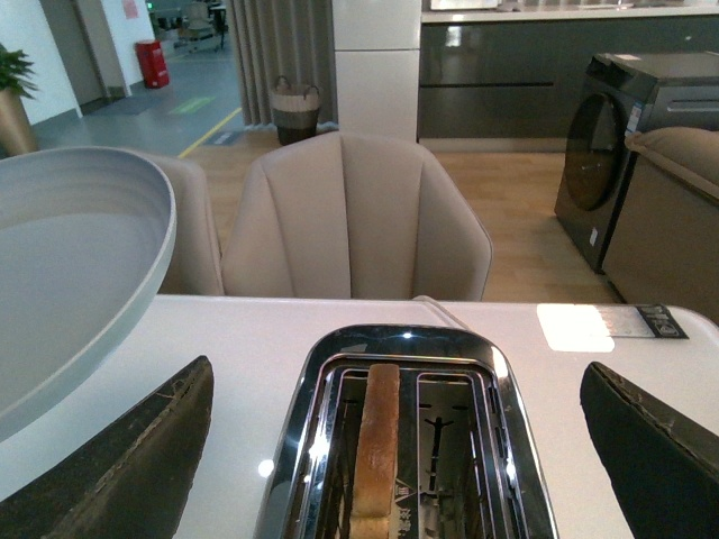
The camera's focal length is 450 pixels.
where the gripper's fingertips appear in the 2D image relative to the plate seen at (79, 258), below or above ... Below.
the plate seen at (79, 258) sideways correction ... 17 cm left.
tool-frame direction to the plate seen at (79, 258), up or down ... Down.
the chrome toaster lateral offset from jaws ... 8 cm right.
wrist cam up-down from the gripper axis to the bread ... 10 cm down.
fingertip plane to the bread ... 6 cm.
